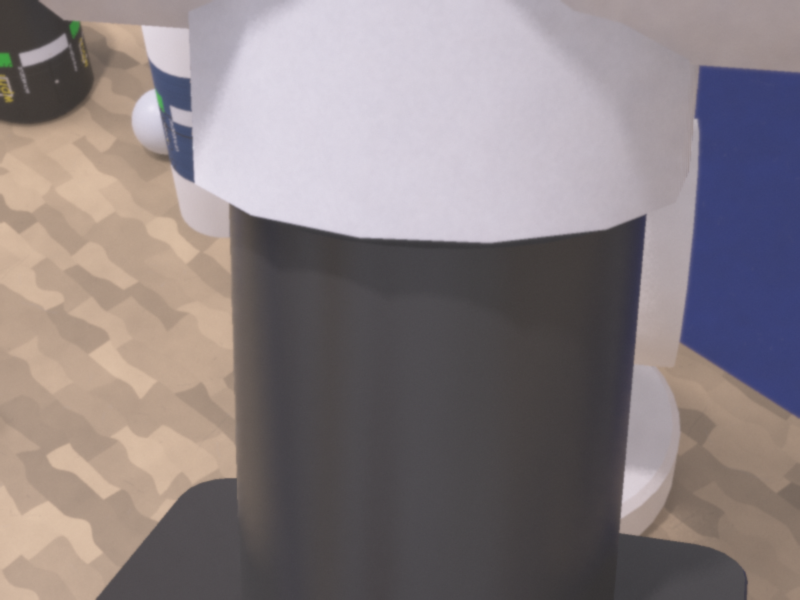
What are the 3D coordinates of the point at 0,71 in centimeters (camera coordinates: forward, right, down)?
(84.4, -24.0, -13.7)

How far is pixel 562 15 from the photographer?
178mm

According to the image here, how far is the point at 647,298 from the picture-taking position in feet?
1.733

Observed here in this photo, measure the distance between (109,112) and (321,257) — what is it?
0.716 meters

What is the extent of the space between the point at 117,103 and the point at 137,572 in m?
0.671

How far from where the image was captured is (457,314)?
0.642 ft

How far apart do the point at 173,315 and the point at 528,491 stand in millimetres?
573

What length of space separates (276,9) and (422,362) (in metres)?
0.053

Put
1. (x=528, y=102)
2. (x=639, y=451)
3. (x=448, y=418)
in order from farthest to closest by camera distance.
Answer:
(x=639, y=451) → (x=448, y=418) → (x=528, y=102)

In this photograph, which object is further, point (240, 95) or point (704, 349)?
point (704, 349)

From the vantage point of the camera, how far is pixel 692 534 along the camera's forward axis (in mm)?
657

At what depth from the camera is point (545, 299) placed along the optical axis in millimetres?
198

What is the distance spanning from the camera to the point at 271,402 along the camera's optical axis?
21.3 centimetres

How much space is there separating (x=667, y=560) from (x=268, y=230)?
0.351 feet

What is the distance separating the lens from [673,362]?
0.553m

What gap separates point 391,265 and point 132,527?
507 millimetres

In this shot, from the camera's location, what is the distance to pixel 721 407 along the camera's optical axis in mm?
707

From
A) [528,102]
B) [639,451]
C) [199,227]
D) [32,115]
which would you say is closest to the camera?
[528,102]

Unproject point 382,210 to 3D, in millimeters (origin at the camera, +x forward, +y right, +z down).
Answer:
(185, -2, -12)

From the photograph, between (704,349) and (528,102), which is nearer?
(528,102)

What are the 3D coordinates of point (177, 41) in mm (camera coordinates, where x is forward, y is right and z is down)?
(703, -111, -129)

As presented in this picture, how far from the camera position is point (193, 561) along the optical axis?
0.258 meters
